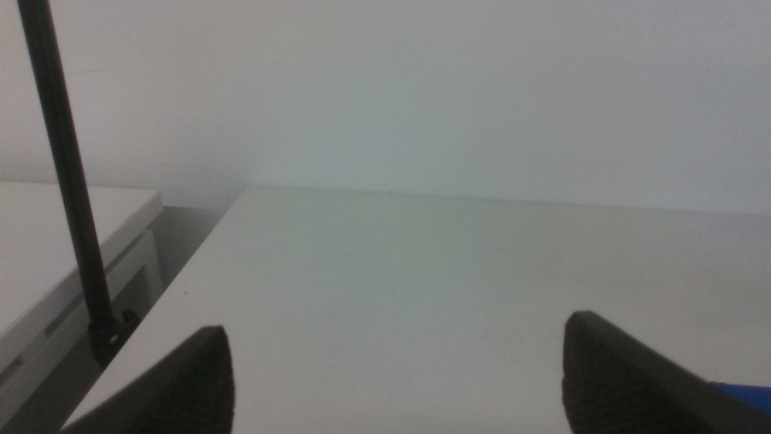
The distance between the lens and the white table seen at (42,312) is 44.5 cm.
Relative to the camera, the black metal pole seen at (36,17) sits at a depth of 38.7 cm.
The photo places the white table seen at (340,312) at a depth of 44.0 cm.
